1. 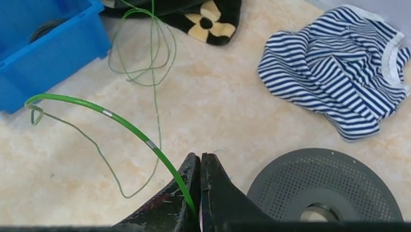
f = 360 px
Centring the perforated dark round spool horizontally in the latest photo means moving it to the left.
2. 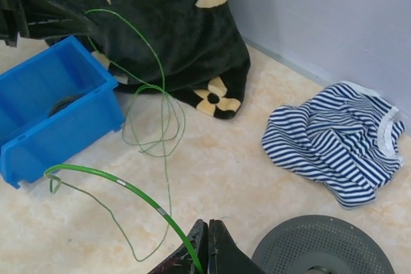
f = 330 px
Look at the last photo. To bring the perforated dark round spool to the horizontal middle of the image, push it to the left.
